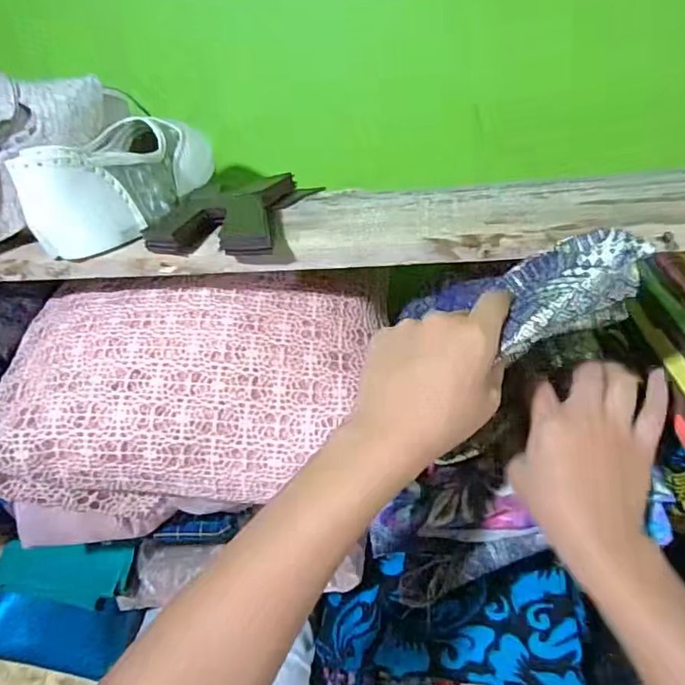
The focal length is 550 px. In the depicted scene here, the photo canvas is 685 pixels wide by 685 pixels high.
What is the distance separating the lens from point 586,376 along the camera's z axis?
36.6 centimetres

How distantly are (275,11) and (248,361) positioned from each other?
561 millimetres

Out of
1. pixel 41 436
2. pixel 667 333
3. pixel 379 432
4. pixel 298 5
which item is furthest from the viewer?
pixel 298 5

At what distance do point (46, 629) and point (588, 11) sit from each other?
953 mm

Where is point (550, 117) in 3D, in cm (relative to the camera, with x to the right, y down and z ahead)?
(29.1, -31.8, 77.8)

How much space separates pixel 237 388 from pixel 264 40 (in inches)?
21.89

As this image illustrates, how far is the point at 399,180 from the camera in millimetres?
816

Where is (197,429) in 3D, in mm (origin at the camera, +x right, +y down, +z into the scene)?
(-102, 60, 379)

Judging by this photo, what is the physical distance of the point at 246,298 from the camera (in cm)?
42.8

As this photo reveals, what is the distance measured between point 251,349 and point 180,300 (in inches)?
2.89

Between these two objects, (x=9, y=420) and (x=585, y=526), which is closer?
(x=585, y=526)

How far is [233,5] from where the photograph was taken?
69.7 centimetres

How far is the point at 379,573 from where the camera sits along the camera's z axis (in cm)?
52.0

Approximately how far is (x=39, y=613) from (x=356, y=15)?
0.82m

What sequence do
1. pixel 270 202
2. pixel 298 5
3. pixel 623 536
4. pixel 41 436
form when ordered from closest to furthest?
pixel 623 536 < pixel 41 436 < pixel 270 202 < pixel 298 5

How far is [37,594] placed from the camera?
1.711 feet

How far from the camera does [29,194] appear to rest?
0.38 m

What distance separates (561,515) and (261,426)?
19.8 cm

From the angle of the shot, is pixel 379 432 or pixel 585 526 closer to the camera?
pixel 379 432

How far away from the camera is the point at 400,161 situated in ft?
2.68

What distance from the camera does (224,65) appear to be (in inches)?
28.05

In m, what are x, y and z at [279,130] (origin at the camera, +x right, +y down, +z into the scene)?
(-0.091, -0.299, 0.768)

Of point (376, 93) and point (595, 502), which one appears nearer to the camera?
point (595, 502)
